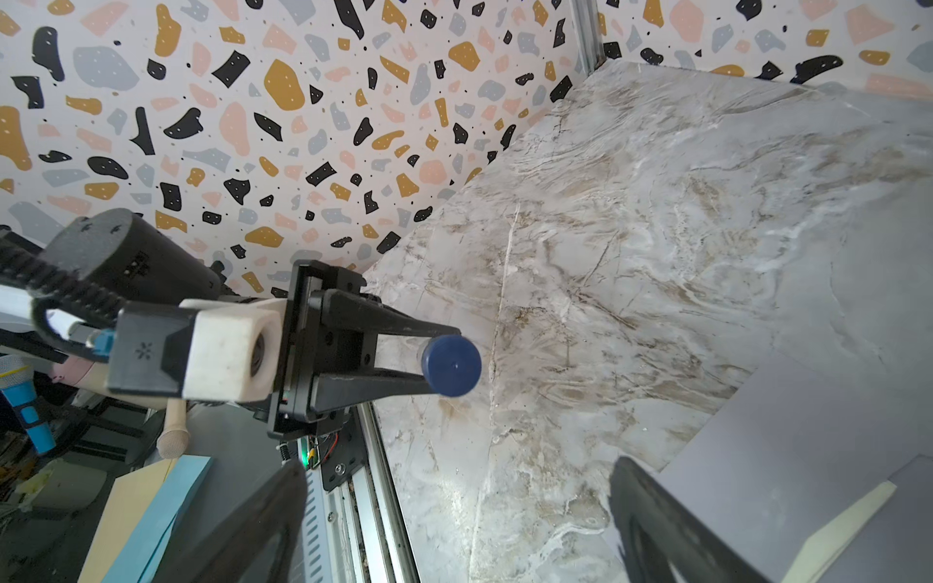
Grasp planning: width of the blue glue stick? In metres, please. Number only. -> 0.027
Quick check: how far is the blue foam block at (x=151, y=509) from the blue glue stick at (x=451, y=366)? In metres, please. Number only. -> 0.758
the depth at the blue glue stick? In metres, please. Number only. -> 0.142
The blue foam block is how far from the camera? In metres, please. Number only. -> 0.570
